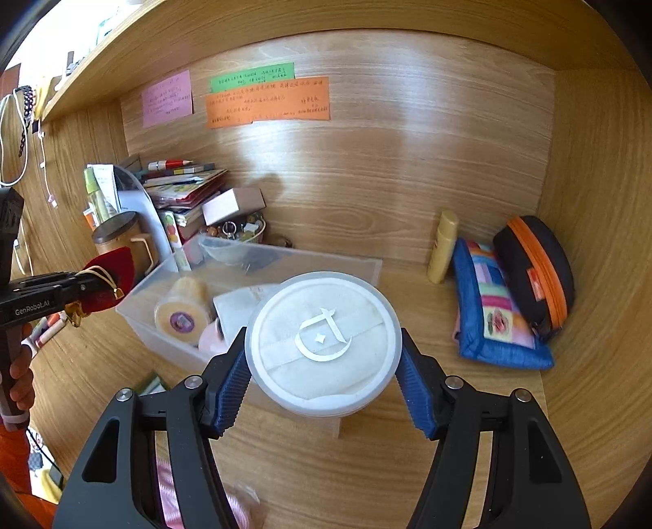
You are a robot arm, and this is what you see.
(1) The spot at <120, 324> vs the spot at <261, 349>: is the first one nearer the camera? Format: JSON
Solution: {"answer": false}
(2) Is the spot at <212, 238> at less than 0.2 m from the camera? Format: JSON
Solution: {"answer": false}
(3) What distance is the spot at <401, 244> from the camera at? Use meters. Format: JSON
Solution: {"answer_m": 0.373}
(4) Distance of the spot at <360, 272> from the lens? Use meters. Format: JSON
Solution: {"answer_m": 0.266}
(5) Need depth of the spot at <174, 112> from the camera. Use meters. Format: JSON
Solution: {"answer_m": 0.331}
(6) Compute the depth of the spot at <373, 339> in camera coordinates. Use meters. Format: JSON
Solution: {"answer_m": 0.094}
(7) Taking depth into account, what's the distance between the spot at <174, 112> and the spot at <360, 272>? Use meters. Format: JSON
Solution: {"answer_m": 0.424}
